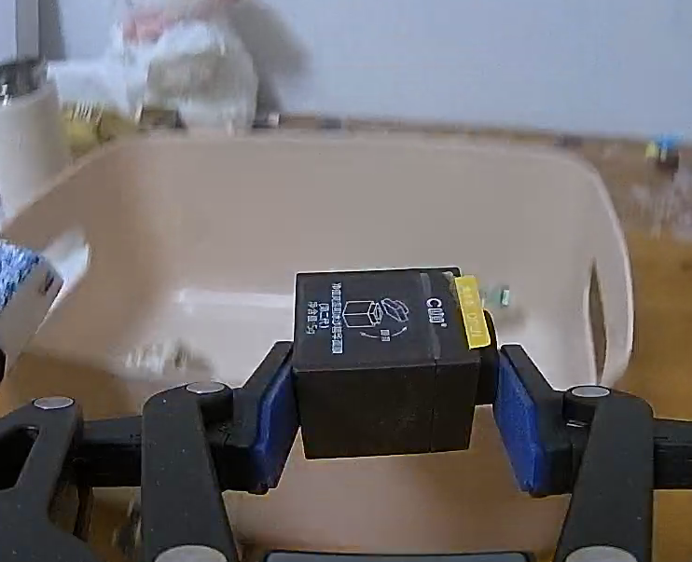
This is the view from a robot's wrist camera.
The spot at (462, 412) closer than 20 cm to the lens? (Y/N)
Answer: Y.
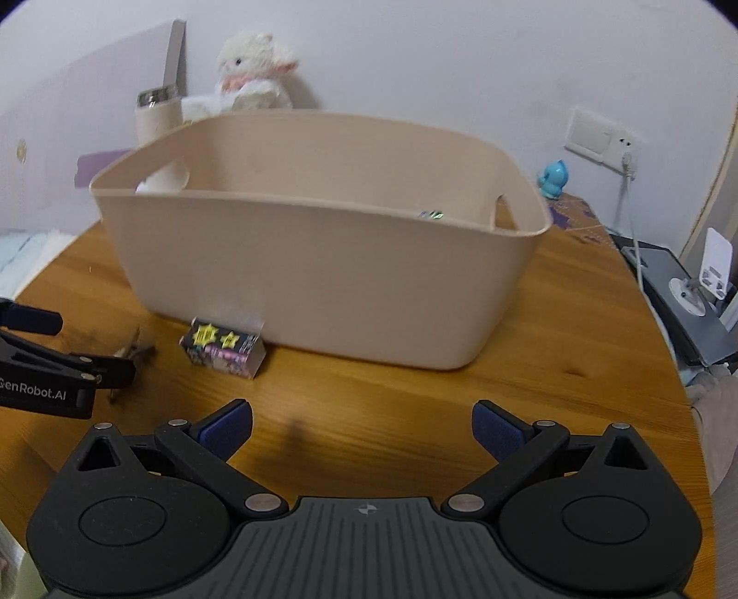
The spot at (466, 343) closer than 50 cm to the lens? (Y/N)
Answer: Y.
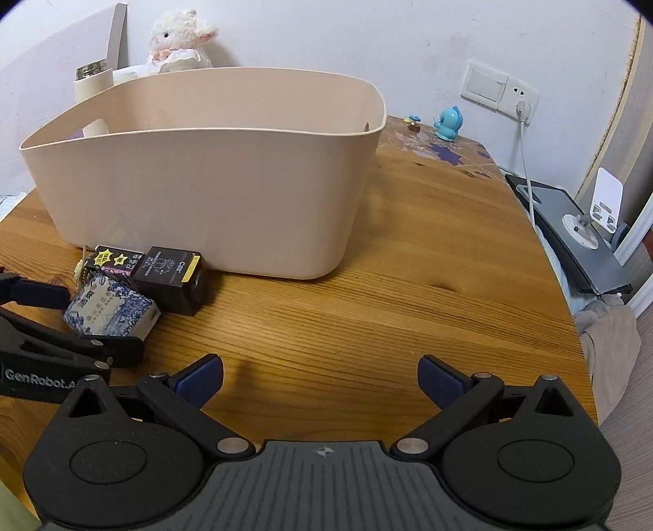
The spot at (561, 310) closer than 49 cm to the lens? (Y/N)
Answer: Y.
